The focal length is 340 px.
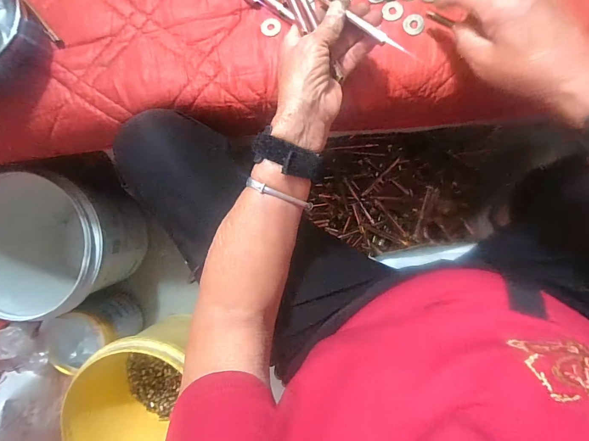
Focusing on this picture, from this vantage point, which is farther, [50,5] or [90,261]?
[90,261]

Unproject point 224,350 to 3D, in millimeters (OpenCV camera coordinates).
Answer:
(-61, 111, 283)

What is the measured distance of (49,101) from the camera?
0.37 m

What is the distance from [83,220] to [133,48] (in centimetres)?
32.9

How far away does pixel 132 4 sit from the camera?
0.38 m

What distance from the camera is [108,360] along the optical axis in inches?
26.56

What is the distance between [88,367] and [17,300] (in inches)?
10.43

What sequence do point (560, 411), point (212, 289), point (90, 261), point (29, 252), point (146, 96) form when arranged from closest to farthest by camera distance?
point (560, 411)
point (212, 289)
point (146, 96)
point (90, 261)
point (29, 252)

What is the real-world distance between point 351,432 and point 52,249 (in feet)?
2.76

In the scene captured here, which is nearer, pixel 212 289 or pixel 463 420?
pixel 463 420

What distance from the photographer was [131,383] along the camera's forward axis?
31.47 inches

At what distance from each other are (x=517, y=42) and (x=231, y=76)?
0.26m

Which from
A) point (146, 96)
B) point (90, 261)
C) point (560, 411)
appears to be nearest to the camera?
point (560, 411)

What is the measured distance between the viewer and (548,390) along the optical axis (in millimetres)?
220

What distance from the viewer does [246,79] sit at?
373mm

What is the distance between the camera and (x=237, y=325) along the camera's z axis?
0.973ft

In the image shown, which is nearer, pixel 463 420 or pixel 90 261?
pixel 463 420

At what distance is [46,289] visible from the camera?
0.77 m

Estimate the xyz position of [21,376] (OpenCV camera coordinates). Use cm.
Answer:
(-57.5, 32.9, 66.1)

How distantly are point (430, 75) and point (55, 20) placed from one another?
1.423 ft

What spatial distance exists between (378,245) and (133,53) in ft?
1.70

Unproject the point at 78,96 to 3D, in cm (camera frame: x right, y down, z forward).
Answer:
(-25.3, -14.5, 37.3)

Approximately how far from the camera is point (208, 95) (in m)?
0.38
